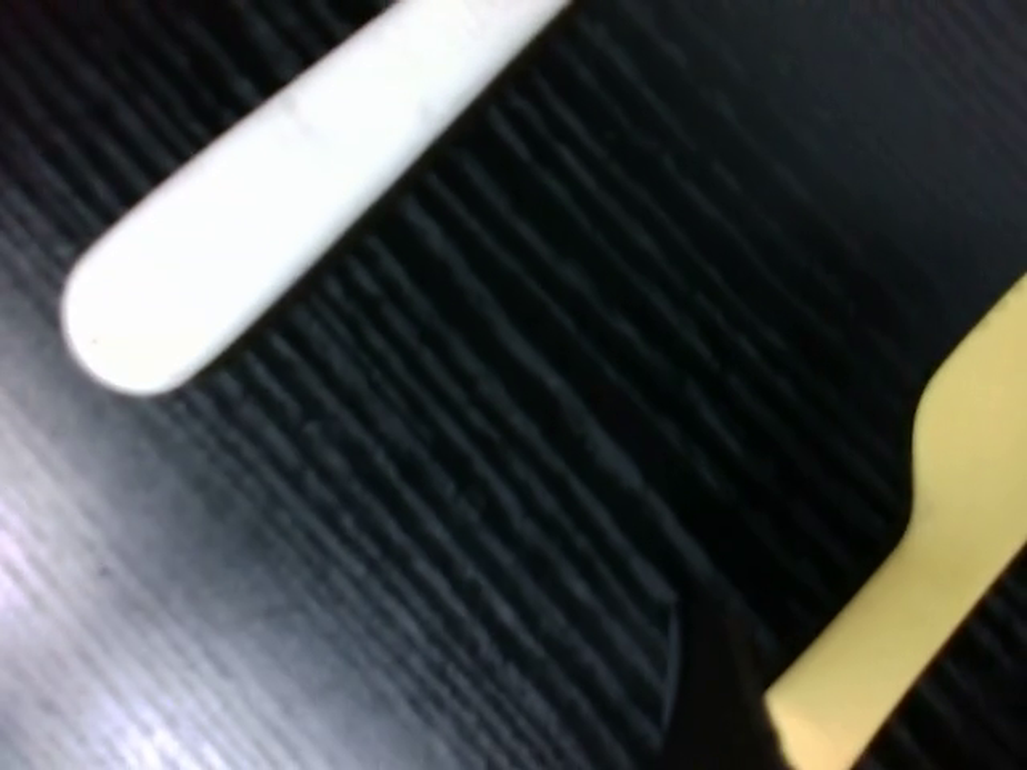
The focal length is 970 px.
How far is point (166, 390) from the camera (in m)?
0.151
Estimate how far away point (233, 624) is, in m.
0.155
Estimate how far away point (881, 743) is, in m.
0.147
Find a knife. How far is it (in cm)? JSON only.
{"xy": [947, 498], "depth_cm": 14.2}
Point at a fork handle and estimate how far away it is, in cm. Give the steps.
Pixel: (273, 193)
Edge pixels: (258, 108), (359, 218)
Size in the image = sqrt((359 - 258)**2 + (218 - 108)**2) = 149 px
Actual size ~ 2.1 cm
Distance from the camera = focal length * actual size / size in the image = 970 * 2.1 / 149 = 13.7 cm
